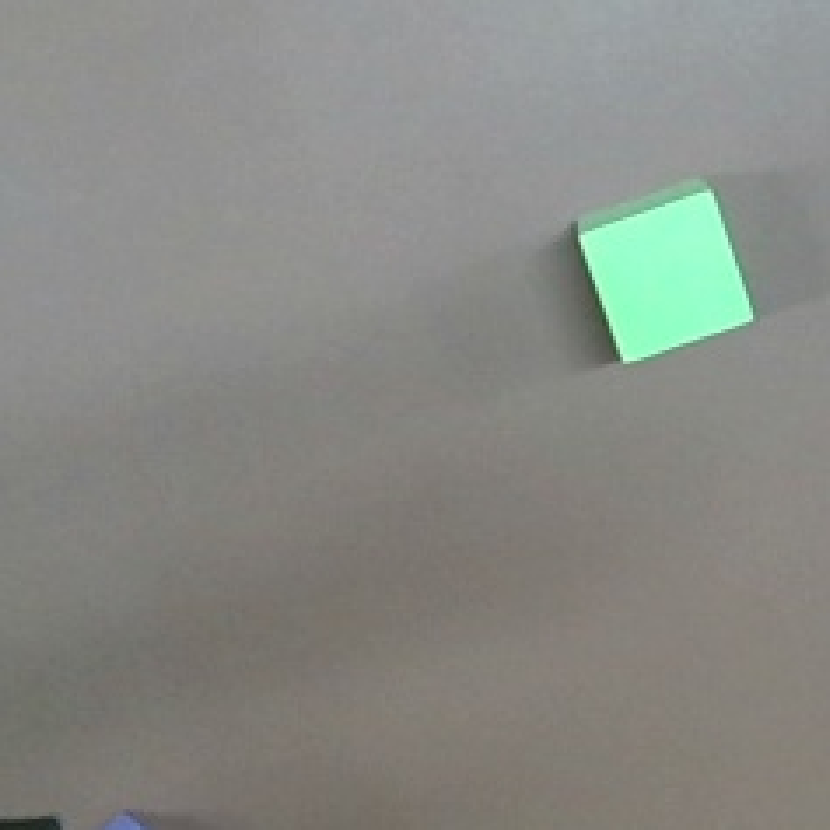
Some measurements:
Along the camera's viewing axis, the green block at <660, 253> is 58.6 centimetres out.
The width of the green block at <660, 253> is 6.0 centimetres.
